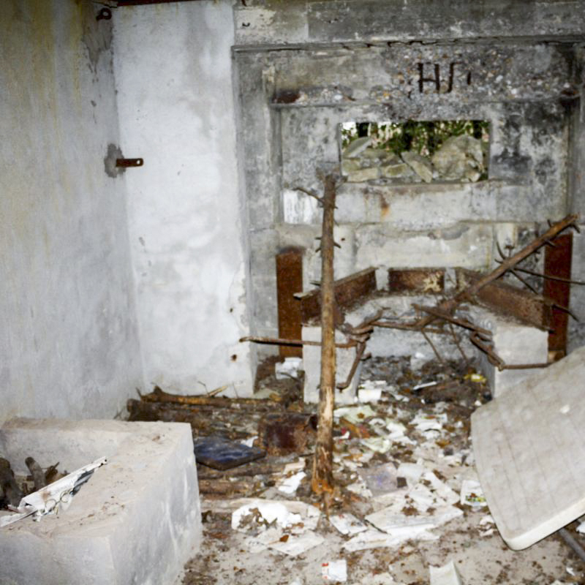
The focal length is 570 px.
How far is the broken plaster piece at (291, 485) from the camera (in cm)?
402.0
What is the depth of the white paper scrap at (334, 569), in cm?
320.7
